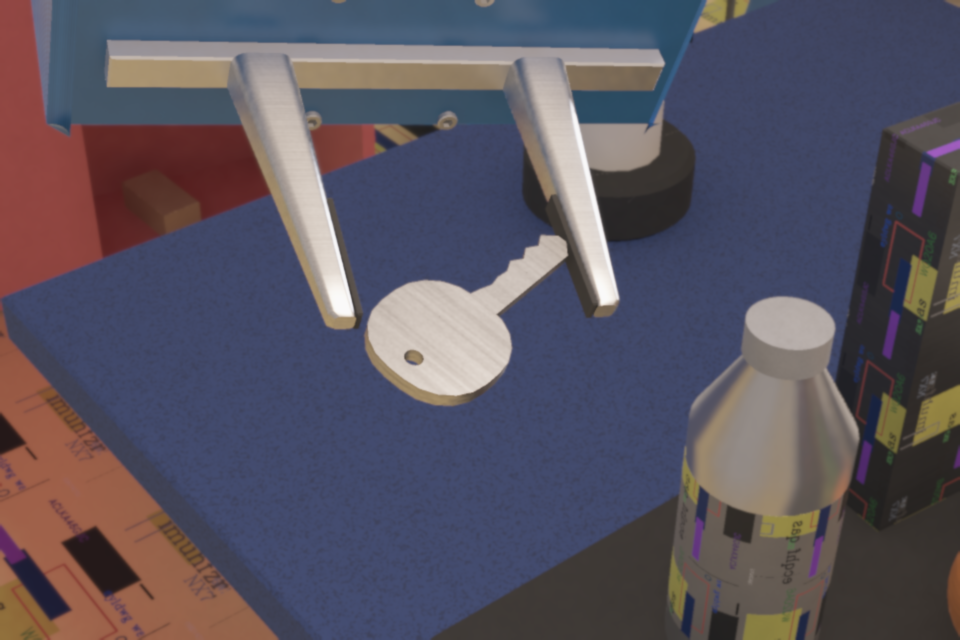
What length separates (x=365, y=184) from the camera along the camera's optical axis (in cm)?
89.1

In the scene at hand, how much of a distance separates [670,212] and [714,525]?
313 mm

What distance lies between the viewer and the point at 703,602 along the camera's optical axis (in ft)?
1.921

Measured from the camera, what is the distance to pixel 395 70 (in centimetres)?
35.9

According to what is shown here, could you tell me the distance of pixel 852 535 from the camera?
0.669 metres

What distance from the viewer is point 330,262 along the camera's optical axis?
0.314m

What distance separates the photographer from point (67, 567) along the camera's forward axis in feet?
5.289

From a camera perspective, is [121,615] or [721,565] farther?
[121,615]

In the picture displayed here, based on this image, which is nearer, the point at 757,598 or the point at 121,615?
the point at 757,598

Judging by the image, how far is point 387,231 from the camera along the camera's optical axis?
33.58 inches

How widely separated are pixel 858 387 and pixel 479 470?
0.555ft

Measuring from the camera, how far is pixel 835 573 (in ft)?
2.137

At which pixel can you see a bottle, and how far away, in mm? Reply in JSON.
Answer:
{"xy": [763, 485], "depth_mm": 540}

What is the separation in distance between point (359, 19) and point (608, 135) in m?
0.484

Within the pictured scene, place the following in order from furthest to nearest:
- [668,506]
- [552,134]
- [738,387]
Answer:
[668,506]
[738,387]
[552,134]

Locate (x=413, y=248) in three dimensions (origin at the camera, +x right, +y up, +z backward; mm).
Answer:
(-36, 38, -840)

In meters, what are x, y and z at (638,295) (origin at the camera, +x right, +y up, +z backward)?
(0.082, 0.013, -0.808)

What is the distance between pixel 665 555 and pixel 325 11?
0.370 m
